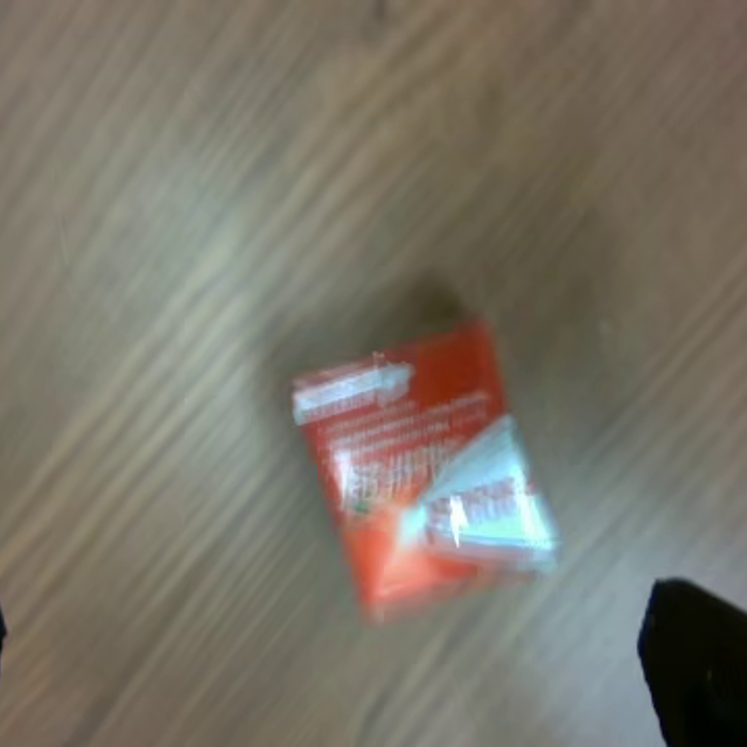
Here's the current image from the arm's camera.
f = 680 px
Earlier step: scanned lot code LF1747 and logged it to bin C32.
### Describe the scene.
A small red and white package with printed text lies on a brown surface with a wood-grain pattern. The picture is blurry, and dark shapes, likely parts of the gripper, show at the lower left and right edges.

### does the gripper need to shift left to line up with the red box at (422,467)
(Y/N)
N

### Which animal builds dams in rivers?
The beaver

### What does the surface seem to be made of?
Wood or wood-look laminate

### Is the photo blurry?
Yes, the photo is blurry.

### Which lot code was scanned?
LF1747

